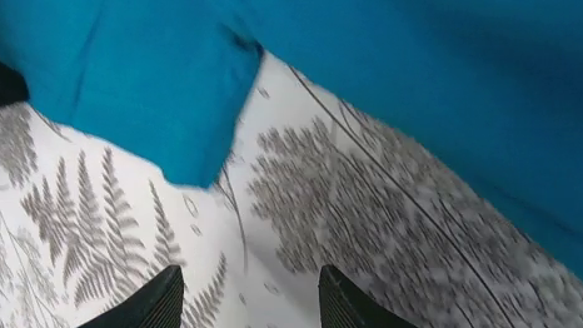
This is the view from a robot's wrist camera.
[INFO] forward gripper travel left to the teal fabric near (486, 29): 0.8 inches
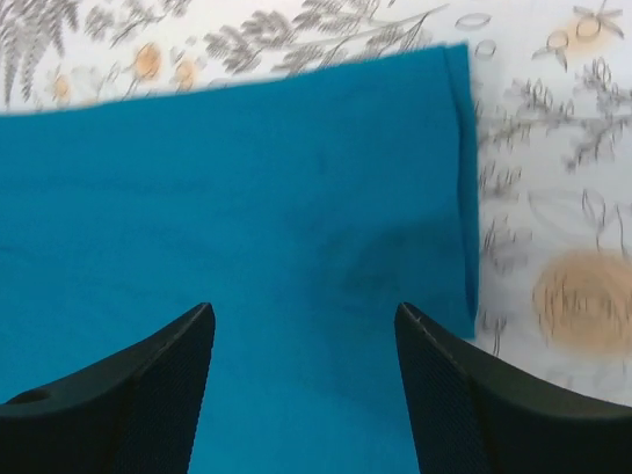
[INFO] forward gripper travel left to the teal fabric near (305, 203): 2.7 inches
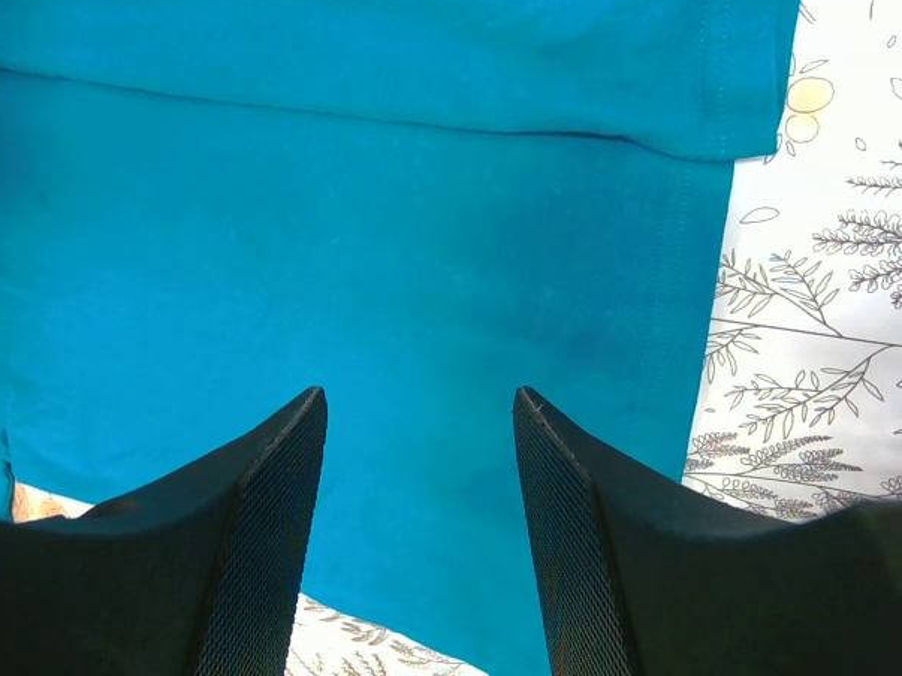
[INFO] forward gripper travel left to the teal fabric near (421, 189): 4.4 inches
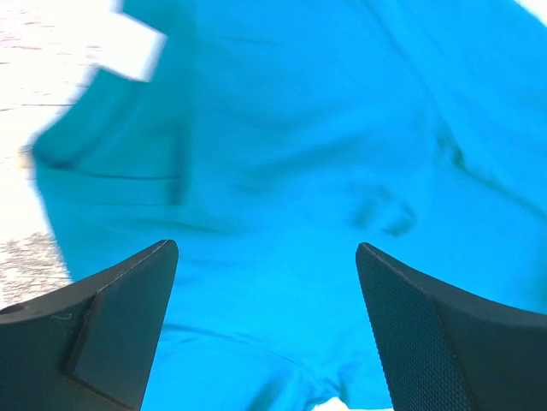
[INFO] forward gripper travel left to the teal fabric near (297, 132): 3.3 inches
